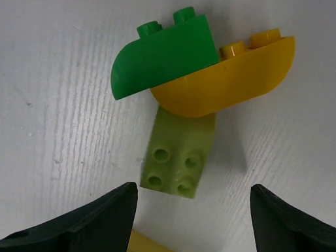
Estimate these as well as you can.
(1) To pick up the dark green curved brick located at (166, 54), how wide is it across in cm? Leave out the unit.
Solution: 2.4
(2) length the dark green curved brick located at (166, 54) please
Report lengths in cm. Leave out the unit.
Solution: 4.2
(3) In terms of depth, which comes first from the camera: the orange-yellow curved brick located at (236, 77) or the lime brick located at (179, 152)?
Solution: orange-yellow curved brick
